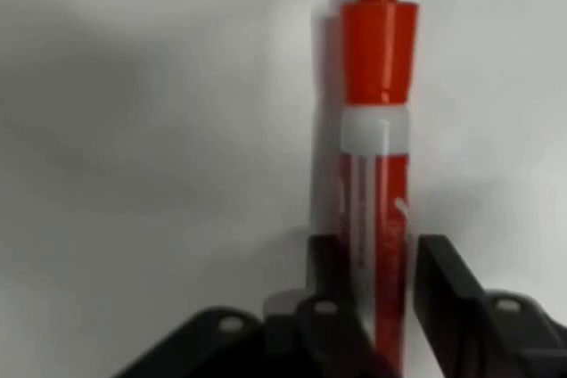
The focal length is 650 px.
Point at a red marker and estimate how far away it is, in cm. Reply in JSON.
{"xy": [379, 19], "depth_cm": 14.8}
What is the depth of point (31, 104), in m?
0.15
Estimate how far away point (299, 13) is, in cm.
15.8
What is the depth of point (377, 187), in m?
0.15
